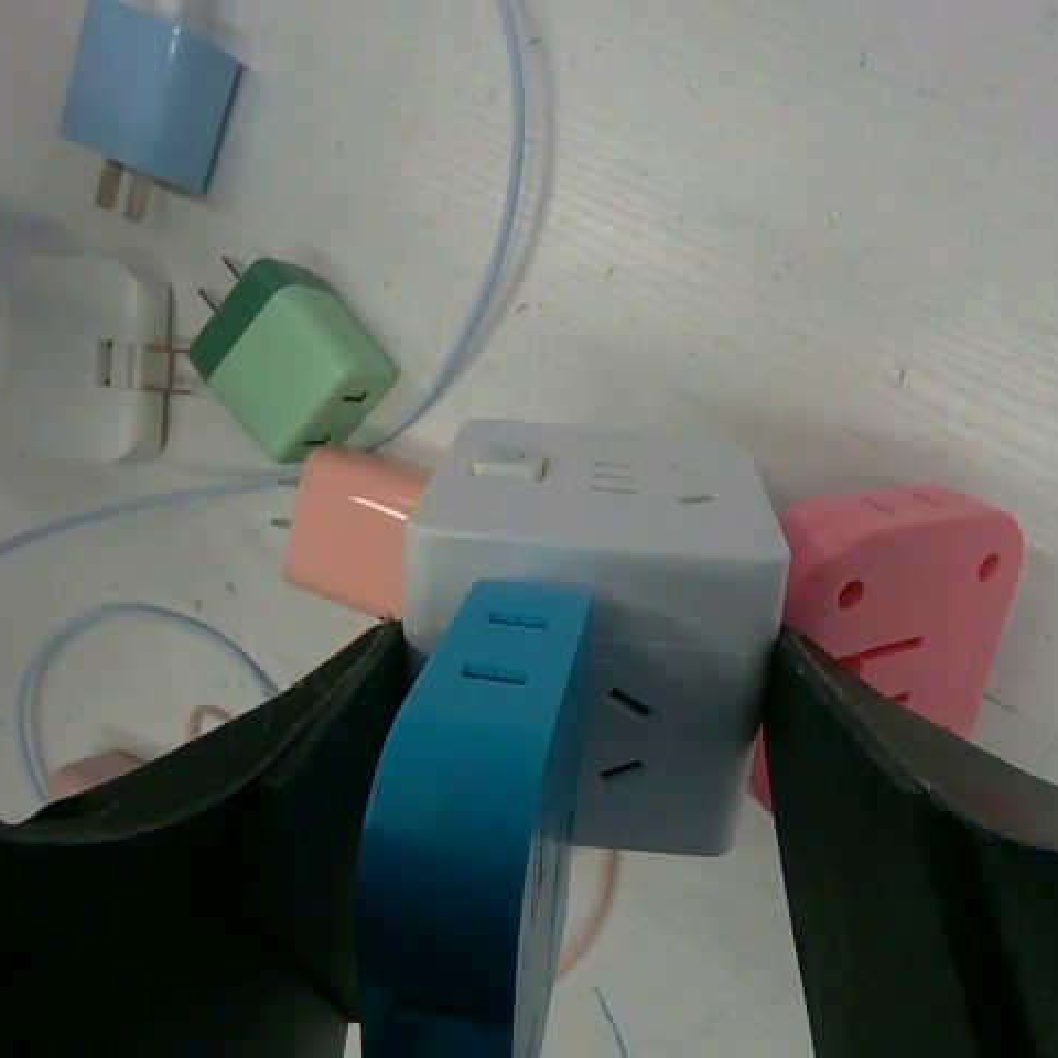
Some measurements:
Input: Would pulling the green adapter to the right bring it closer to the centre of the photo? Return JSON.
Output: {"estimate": "yes"}
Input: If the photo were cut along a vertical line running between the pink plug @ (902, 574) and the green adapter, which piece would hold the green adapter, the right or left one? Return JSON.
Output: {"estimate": "left"}
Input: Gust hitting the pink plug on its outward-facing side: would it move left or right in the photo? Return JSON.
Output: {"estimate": "left"}
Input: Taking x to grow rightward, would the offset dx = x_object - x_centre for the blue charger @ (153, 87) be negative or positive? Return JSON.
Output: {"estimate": "negative"}
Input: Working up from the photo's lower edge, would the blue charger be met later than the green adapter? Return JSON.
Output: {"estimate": "yes"}
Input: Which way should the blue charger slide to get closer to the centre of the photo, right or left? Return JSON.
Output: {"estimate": "right"}
